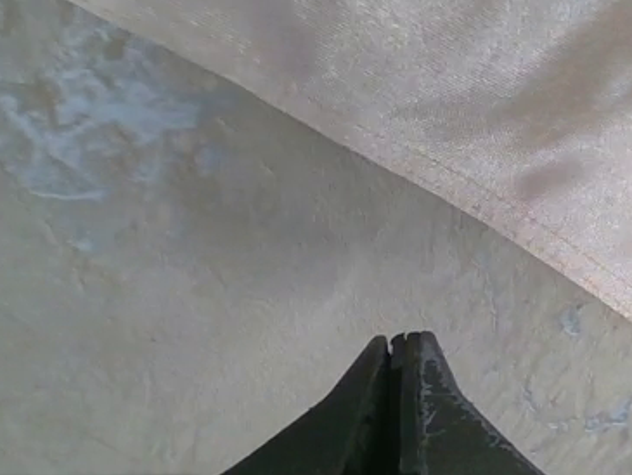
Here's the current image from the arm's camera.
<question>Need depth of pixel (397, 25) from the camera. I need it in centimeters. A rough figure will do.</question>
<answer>13 cm</answer>
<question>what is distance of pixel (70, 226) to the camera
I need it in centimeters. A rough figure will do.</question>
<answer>16 cm</answer>
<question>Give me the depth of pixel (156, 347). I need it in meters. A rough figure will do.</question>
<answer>0.18 m</answer>
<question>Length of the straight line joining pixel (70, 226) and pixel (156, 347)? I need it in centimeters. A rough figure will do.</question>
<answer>4 cm</answer>
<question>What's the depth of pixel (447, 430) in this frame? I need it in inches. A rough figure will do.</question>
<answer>4 in</answer>
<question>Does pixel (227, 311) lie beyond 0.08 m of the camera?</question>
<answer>yes</answer>
